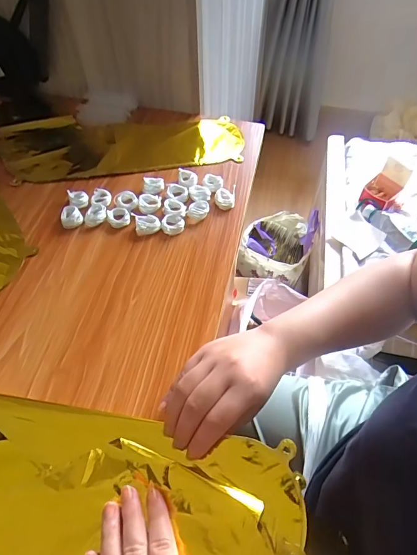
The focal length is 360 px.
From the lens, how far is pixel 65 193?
512mm

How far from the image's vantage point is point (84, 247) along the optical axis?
0.461m

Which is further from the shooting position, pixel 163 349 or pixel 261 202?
pixel 261 202

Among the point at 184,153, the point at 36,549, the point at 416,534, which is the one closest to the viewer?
the point at 416,534

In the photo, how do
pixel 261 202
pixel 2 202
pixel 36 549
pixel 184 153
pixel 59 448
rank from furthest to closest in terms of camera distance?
pixel 261 202
pixel 184 153
pixel 2 202
pixel 59 448
pixel 36 549

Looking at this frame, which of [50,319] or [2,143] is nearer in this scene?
[50,319]

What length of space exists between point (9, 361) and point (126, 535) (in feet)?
0.666

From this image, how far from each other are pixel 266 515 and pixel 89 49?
0.680m

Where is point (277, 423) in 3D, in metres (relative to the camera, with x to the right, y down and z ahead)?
(0.105, 0.221, 0.535)

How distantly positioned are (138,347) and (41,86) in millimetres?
528

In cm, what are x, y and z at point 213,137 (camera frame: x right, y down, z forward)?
(0.9, -23.2, 62.2)

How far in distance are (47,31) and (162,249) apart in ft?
1.339

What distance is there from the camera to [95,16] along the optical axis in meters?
0.571

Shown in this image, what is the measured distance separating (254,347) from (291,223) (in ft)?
3.340

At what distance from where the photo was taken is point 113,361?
1.212 ft

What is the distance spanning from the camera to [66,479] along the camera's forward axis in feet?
0.991

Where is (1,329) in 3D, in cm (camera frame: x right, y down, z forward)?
(-21.8, 5.6, 39.4)

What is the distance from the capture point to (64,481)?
0.301 meters

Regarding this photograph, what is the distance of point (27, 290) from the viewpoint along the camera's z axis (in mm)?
423

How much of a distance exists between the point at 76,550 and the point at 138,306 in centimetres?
22.4

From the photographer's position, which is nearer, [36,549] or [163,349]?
[36,549]

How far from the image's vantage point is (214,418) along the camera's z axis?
0.947 ft

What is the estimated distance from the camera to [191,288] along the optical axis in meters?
0.421
